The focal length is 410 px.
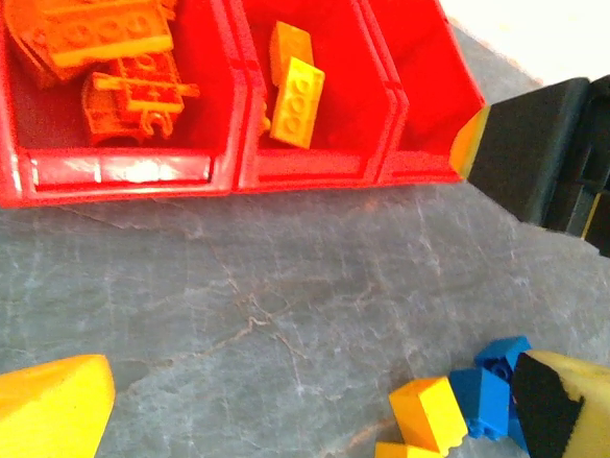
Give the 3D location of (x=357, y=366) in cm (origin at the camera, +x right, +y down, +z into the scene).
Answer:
(3.7, 9.8, 29.4)

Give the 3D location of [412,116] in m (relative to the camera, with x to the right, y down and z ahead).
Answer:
(0.112, -0.117, 0.423)

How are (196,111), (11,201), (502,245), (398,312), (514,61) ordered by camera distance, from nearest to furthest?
1. (11,201)
2. (196,111)
3. (398,312)
4. (502,245)
5. (514,61)

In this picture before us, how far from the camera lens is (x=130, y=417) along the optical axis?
0.697ft

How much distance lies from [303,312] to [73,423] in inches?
8.32

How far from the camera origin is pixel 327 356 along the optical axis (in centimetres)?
28.5

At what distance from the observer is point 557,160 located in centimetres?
16.1

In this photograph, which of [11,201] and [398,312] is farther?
[398,312]

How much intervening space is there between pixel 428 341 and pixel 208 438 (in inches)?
7.52

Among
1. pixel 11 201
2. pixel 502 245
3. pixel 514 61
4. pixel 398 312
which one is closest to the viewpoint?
pixel 11 201

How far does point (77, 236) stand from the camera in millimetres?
229

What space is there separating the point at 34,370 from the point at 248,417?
180 millimetres

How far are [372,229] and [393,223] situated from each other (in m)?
0.027

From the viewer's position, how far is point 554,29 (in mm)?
608

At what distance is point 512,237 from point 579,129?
326mm

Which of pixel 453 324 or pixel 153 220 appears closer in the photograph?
pixel 153 220

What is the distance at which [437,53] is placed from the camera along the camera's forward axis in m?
0.391

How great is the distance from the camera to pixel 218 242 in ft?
0.893

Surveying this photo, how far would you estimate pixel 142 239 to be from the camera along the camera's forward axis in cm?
24.7

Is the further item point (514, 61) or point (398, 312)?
point (514, 61)

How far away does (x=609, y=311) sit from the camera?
0.515 meters

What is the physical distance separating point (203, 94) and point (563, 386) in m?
0.235

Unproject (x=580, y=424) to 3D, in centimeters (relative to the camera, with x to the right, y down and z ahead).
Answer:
(4.8, 3.4, 7.2)
